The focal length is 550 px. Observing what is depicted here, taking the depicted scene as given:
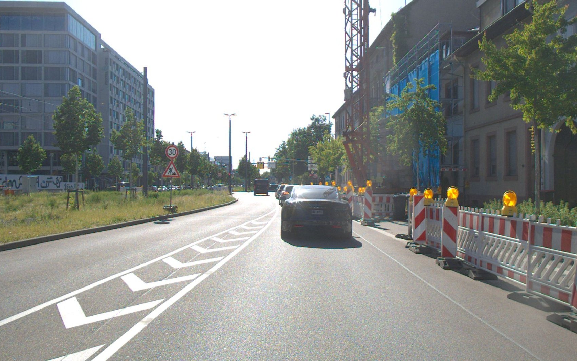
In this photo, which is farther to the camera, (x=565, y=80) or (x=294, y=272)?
(x=565, y=80)

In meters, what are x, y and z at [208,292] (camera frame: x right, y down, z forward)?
(-1.14, 1.50, 7.76)

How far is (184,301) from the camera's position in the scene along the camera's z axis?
711 centimetres

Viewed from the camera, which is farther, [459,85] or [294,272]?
[459,85]

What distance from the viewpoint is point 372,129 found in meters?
37.0

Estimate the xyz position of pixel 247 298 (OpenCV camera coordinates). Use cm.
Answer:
(-56, 154, 754)

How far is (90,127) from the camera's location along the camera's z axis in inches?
1024

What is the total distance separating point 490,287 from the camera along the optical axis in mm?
8252

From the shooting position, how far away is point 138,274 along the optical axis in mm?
9131

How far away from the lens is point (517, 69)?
47.9 feet

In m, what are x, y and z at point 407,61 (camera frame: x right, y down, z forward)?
(8.26, -7.90, 37.73)

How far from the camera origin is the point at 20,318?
6.11 meters

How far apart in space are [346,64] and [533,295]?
2563cm

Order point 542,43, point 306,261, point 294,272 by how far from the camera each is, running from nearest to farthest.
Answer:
point 294,272, point 306,261, point 542,43

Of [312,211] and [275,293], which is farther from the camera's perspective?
[312,211]

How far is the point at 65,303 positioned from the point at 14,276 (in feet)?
8.36

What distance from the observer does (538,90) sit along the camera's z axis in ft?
48.0

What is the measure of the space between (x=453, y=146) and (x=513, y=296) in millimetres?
26903

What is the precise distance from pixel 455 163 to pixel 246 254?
2438cm

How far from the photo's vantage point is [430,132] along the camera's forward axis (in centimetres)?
2654

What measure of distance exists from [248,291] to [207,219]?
47.7 ft

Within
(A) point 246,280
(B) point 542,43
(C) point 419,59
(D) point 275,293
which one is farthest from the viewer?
(C) point 419,59

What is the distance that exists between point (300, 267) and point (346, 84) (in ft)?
74.8
